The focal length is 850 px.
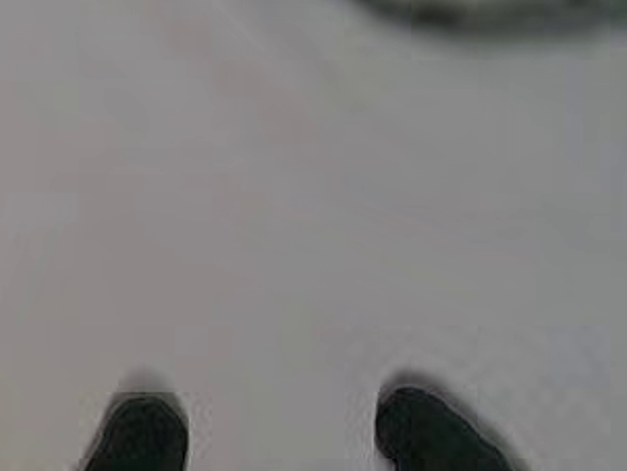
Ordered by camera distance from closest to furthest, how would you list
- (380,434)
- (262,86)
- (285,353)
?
(380,434) → (285,353) → (262,86)

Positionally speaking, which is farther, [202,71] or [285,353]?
[202,71]

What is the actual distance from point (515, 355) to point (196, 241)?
0.086 m

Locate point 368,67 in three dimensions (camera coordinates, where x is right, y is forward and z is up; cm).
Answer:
(1.6, 25.5, 4.9)

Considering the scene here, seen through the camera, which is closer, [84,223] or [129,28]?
[84,223]

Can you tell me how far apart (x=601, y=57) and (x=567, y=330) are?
87 mm

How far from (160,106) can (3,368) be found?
3.62 inches

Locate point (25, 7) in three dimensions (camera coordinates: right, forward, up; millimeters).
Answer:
(-97, 284, 77)

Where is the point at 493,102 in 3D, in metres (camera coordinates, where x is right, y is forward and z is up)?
(0.049, 0.244, 0.036)

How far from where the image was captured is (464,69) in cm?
25.1

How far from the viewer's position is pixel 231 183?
0.772 feet

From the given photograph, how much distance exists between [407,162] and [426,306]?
0.146ft

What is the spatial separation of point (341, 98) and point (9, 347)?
0.116 meters

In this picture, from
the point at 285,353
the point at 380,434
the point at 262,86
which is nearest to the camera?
the point at 380,434

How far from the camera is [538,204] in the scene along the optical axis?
0.224 metres

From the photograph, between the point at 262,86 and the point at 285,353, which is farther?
the point at 262,86

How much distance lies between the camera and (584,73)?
246 mm

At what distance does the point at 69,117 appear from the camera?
0.254 metres

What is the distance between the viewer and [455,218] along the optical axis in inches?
8.81

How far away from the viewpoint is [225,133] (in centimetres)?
24.6

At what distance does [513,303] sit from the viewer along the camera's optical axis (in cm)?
20.9

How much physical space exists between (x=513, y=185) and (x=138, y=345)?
0.105 m

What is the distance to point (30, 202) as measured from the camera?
23.6cm
